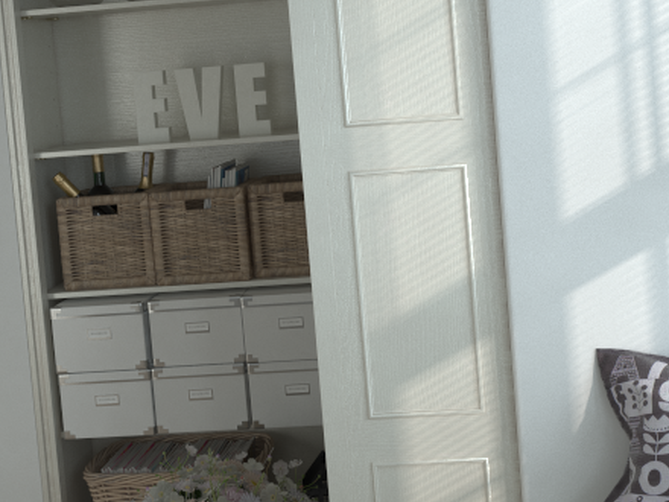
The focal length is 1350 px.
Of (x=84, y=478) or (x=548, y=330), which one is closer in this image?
(x=548, y=330)

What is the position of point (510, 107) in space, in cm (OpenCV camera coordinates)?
(35, -29, 266)

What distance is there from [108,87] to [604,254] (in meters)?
2.00

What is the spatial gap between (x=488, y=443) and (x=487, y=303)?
29cm

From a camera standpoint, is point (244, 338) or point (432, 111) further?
point (244, 338)

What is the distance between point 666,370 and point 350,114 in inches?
31.7

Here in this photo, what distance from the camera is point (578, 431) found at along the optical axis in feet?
9.01

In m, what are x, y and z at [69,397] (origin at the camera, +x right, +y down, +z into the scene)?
(-0.75, 0.41, 3.90)

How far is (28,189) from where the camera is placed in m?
3.85

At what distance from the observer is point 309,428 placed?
425 centimetres

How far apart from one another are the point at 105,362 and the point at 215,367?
0.31 m

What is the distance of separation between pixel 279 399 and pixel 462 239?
4.06 feet

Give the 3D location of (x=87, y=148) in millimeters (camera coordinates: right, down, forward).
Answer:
(-715, -298, 3914)

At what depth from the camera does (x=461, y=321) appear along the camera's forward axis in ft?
9.11

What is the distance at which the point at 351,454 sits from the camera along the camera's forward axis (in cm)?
285

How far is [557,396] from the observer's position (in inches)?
108

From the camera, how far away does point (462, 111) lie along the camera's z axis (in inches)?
107

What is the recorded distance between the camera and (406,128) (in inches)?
107

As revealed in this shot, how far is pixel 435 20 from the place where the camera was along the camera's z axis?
269cm

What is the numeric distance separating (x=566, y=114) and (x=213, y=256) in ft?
4.92

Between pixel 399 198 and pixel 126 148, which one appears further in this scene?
pixel 126 148
